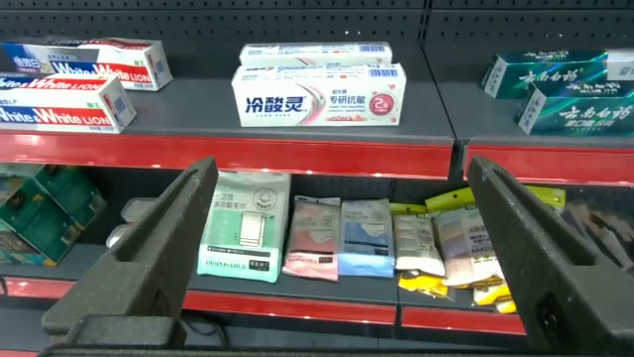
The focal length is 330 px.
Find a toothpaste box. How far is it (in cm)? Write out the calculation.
Pixel: (331, 94)
Endpoints: (235, 96), (403, 94)
Span in the image = √((403 - 235)² + (96 - 94)²) = 168 px
True span ≈ 18.3 cm
Distance = focal length · true span / span in the image = 330 · 18.3 / 168 = 35.9 cm
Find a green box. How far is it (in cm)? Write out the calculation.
Pixel: (580, 109)
Endpoints: (574, 83), (574, 135)
Span in the image = 135 - 83 = 52 px
True span ≈ 5.5 cm
Distance = focal length · true span / span in the image = 330 · 5.5 / 52 = 34.9 cm
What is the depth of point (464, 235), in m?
0.702
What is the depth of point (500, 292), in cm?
62.3
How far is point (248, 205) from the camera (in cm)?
71.7
